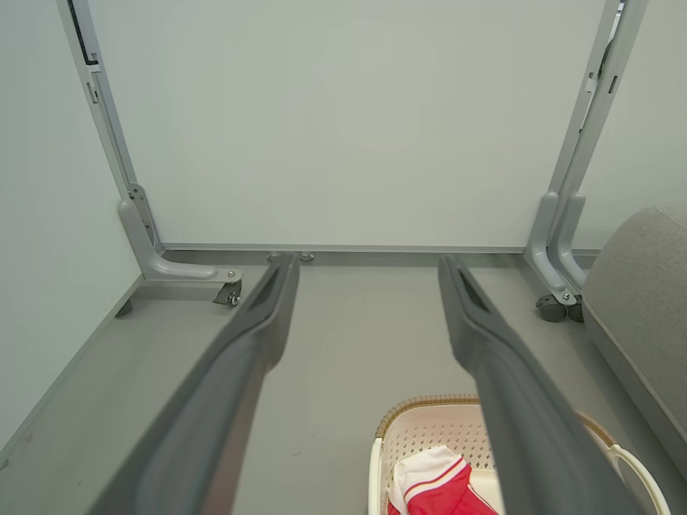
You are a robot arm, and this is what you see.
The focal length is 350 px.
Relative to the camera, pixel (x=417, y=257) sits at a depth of 40.6 inches.
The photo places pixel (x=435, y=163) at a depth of 32.3 inches.
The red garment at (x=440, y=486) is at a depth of 19.2 inches.
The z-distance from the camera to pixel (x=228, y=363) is 3.0 inches.
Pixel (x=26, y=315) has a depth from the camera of 20.4 inches.
